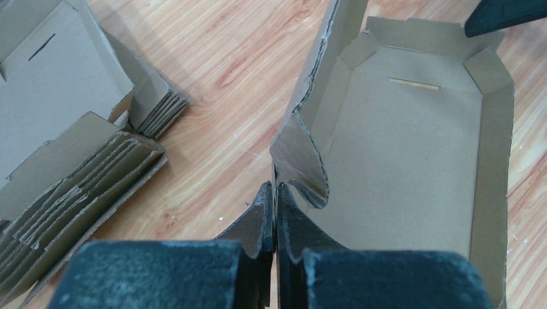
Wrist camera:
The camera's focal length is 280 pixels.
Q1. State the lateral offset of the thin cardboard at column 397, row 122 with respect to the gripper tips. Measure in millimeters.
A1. right: 118

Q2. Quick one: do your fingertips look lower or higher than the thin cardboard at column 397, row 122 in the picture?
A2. lower

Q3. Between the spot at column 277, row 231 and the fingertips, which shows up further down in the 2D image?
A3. the spot at column 277, row 231

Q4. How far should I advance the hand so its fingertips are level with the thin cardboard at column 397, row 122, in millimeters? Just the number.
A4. 118

